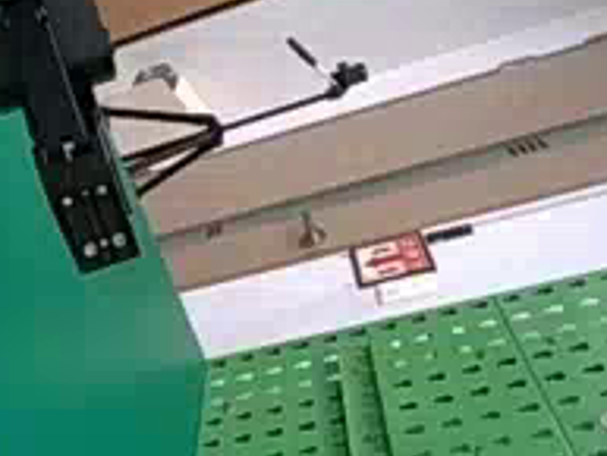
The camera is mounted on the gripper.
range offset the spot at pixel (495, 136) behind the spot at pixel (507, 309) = 0.94m
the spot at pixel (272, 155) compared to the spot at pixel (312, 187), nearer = The spot at pixel (312, 187)
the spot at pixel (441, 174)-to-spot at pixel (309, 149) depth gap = 0.41m
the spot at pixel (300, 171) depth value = 2.20m
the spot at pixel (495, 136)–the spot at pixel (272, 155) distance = 0.73m
